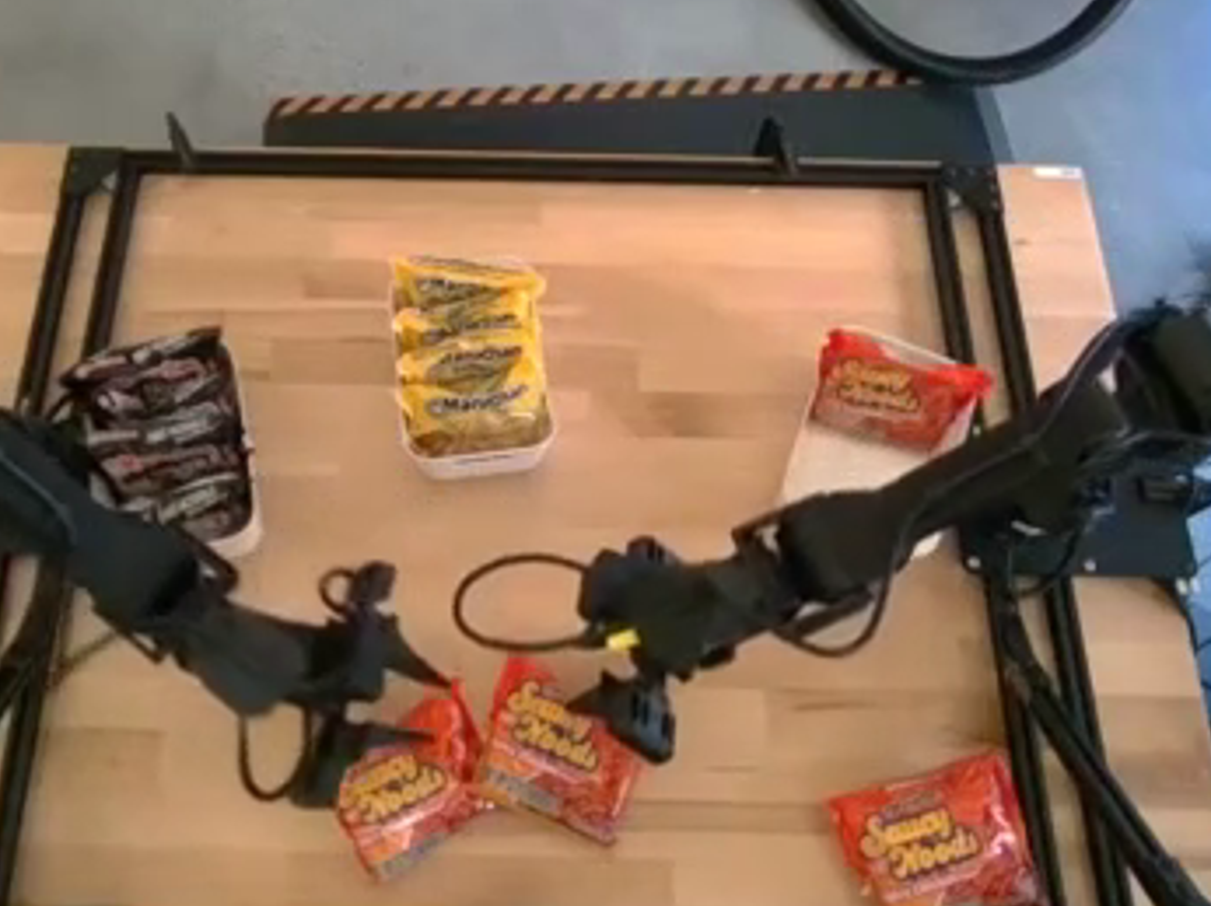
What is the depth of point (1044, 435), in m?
0.673
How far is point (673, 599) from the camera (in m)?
0.728
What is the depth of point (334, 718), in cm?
82.2
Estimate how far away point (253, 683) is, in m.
0.715
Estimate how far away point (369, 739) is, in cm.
80.7
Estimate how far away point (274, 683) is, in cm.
72.0
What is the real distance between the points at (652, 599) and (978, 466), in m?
0.222
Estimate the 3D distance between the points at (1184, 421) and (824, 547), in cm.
22.9
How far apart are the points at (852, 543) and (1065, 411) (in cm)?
15.5
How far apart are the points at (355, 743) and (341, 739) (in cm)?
1.1
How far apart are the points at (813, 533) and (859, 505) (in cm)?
3.5
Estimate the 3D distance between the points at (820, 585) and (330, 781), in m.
0.364
